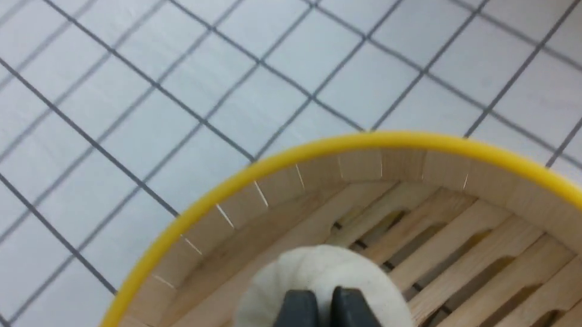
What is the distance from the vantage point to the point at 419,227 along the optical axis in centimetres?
22.3

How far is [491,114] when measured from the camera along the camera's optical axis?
0.292m

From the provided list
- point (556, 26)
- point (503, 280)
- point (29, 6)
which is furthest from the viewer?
point (29, 6)

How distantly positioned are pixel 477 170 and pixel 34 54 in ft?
0.968

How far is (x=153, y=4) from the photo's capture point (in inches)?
14.40

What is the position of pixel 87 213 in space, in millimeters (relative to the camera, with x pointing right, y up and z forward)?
(-114, -28, 305)

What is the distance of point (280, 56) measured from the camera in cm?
33.2

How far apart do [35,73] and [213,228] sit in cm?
19.9

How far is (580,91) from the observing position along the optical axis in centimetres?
29.0

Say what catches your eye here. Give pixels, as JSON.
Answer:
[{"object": "round cream dough bun", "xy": [326, 264]}]

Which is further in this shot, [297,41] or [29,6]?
[29,6]

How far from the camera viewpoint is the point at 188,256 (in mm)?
230

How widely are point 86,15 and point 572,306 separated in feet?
1.093

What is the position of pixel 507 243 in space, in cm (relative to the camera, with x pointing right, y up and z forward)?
(8.8, -3.2, 21.8)

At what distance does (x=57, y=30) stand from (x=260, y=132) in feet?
0.542

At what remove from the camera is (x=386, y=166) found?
0.225 metres

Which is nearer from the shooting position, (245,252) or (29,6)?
(245,252)

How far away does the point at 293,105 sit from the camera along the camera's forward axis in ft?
1.036
